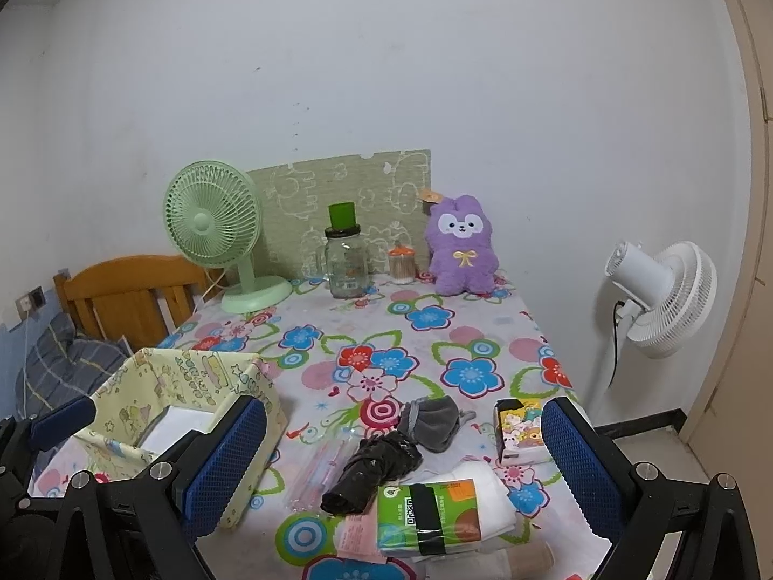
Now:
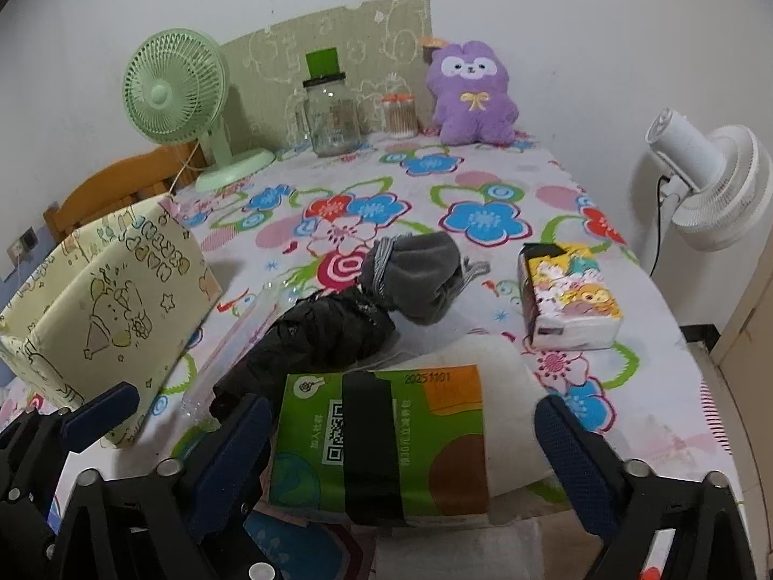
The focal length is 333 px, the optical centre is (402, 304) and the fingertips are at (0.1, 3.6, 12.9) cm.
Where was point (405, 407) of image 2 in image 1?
[441, 499]
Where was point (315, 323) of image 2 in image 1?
[383, 458]
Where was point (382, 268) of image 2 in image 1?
[414, 423]
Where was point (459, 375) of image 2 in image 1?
[464, 483]
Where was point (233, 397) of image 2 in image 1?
[343, 500]
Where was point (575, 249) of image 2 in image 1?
[529, 403]
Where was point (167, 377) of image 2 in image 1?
[258, 483]
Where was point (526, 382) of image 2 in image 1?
[497, 485]
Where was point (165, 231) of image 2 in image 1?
[259, 384]
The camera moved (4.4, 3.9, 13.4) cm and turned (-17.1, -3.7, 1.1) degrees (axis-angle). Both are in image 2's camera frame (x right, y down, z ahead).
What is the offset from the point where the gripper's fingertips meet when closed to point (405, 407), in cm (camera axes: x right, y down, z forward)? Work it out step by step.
In image 1: (441, 499)
Lens distortion: too large to triangulate
Depth by eye ≈ 10.5 cm
Right of the camera ≈ 0.1 cm
Down from the camera ≈ 3.4 cm
Offset = (right, down, depth) - fingertips = (0.1, 3.4, 10.5) - (0.1, 3.6, 12.9) = (0.0, -0.2, -2.4) cm
Is that point where the fingertips would close? yes
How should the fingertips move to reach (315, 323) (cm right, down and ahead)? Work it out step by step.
In image 1: (383, 458)
Lens distortion: small
Without the rotation = (383, 458) rotated by (17.1, 3.7, -1.1) degrees = (407, 349)
Disparity in x = 407 - 315 = 92 px
Pixels from centre = 407 - 402 = 5 px
Depth = (focal length · move right - pixels from centre · move ahead) / disparity = (333 · 4.4 - 5 · 13.4) / 92 = (1465.2 - 67) / 92 = 1398.2 / 92 = 15.2 cm
Right of the camera = (x - centre x) · depth / focal length = (315 - 402) · 15.2 / 333 = -4.0 cm
Down from the camera = (y - centre y) · depth / focal length = (323 - 304) · 15.2 / 333 = 0.9 cm
Offset = (right, down, depth) - fingertips = (-4.0, 0.9, 15.2) - (0.1, 3.6, 12.9) = (-4.1, -2.7, 2.3) cm
Is that point where the fingertips would close? no
